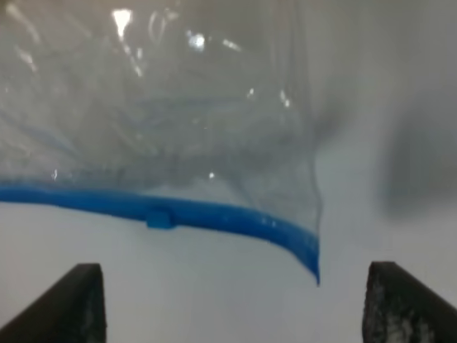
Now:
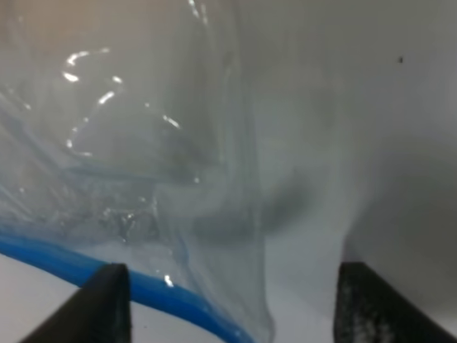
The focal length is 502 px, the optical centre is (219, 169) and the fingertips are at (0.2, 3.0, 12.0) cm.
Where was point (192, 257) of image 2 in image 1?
[246, 177]
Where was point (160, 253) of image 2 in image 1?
[216, 181]
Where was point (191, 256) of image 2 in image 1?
[245, 177]
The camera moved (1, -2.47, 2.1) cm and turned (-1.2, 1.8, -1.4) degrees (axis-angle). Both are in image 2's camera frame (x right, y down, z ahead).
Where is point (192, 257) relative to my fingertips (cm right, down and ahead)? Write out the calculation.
Match in image 1: (246, 177)
Lens distortion: small
With the camera's turn undone = (246, 177) rotated by (1.2, -1.8, 1.4) degrees = (230, 167)
Parallax in y = 167 - 257 = -90 px
Pixels from centre = 167 - 169 = -2 px
Depth = (focal length * move down - pixels from centre * move ahead) / parallax = (502 * (-2.47) - (-2) * 2.1) / (-90) = (-1239.94 - (-4.2)) / (-90) = -1235.74 / (-90) = 13.7 cm
Right of the camera = (x - centre x) * depth / focal length = (192 - 219) * 13.7 / 502 = -0.7 cm
Down from the camera = (y - centre y) * depth / focal length = (257 - 169) * 13.7 / 502 = 2.4 cm
Offset = (right, down, depth) - fingertips = (-0.7, 2.4, 13.7) - (0.2, 3.0, 12.0) = (-0.9, -0.6, 1.7) cm
Between the fingers? no
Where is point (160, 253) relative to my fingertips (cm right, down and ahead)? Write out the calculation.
Match in image 1: (216, 181)
Lens distortion: small
With the camera's turn undone = (216, 181) rotated by (1.2, -1.8, 1.4) degrees = (200, 170)
Parallax in y = 170 - 253 = -83 px
Pixels from centre = 170 - 169 = 1 px
Depth = (focal length * move down - pixels from centre * move ahead) / parallax = (502 * (-2.47) - 1 * 2.1) / (-83) = (-1239.94 - 2.1) / (-83) = -1242.04 / (-83) = 15.0 cm
Right of the camera = (x - centre x) * depth / focal length = (160 - 219) * 15.0 / 502 = -1.8 cm
Down from the camera = (y - centre y) * depth / focal length = (253 - 169) * 15.0 / 502 = 2.5 cm
Offset = (right, down, depth) - fingertips = (-1.8, 2.5, 15.0) - (0.2, 3.0, 12.0) = (-2.0, -0.5, 3.0) cm
Between the fingers? no
